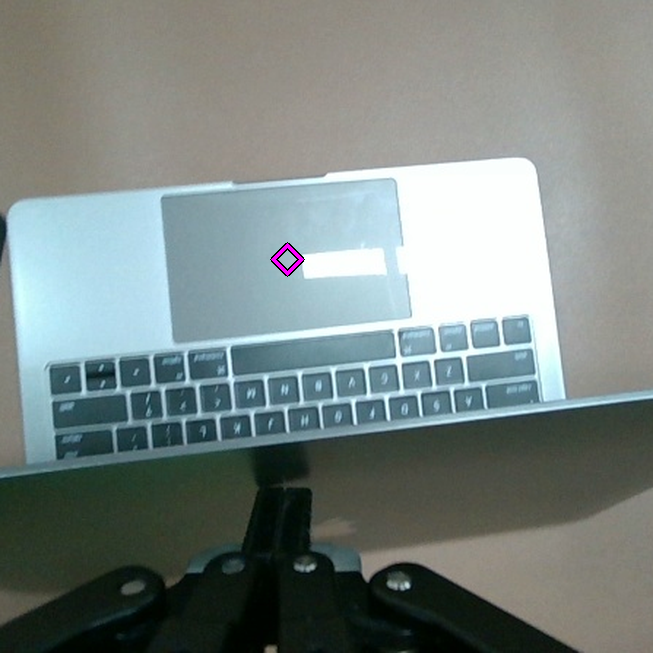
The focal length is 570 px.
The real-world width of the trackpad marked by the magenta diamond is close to 8.3 cm.
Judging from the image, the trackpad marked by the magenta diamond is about 13.3 cm long.
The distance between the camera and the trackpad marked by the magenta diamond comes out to 32.3 cm.
